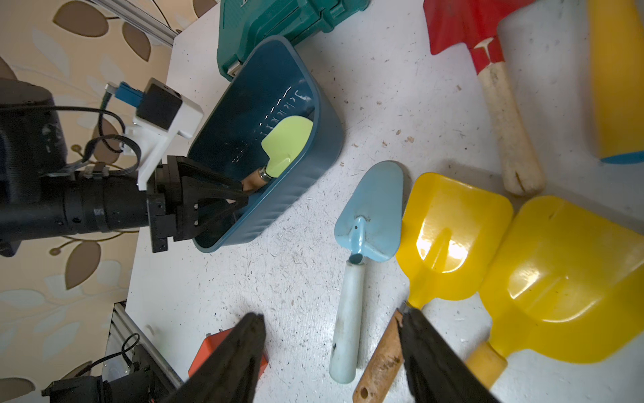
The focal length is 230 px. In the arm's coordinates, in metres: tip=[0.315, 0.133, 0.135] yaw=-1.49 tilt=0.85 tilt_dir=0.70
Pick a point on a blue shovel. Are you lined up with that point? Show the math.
Blue shovel: pixel (370, 220)
Where the gripper would land if lowered straight down: (406, 284)
Error right in the picture ≈ -0.024 m
Error up in the picture ≈ 0.051 m
Picture right, in the arm's axes = (cos(yaw), sin(yaw)) = (cos(-1.49), sin(-1.49)) = (0.081, -0.997)
Picture up, in the arm's axes = (-sin(yaw), cos(yaw)) = (0.997, 0.081)
Move = error right × picture right + error up × picture up = -0.024 × (0.081, -0.997) + 0.051 × (0.997, 0.081) = (0.049, 0.028) m
New position = tip + move = (0.315, 0.133) + (0.049, 0.028) = (0.364, 0.161) m
Length of the move = √(0.049² + 0.028²) = 0.056 m
Lined up (within 0.02 m)? 0.056 ≥ 0.02, so no
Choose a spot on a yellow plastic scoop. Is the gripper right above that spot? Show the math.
Yellow plastic scoop: pixel (562, 296)
Where the gripper would land if lowered straight down: (406, 284)
Error right in the picture ≈ 0.095 m
Error up in the picture ≈ 0.003 m
Picture right, in the arm's axes = (cos(yaw), sin(yaw)) = (cos(-1.49), sin(-1.49)) = (0.081, -0.997)
Picture up, in the arm's axes = (-sin(yaw), cos(yaw)) = (0.997, 0.081)
Move = error right × picture right + error up × picture up = 0.095 × (0.081, -0.997) + 0.003 × (0.997, 0.081) = (0.011, -0.094) m
New position = tip + move = (0.315, 0.133) + (0.011, -0.094) = (0.326, 0.039) m
Length of the move = √(0.011² + (-0.094)²) = 0.095 m
Lined up (within 0.02 m)? 0.095 ≥ 0.02, so no
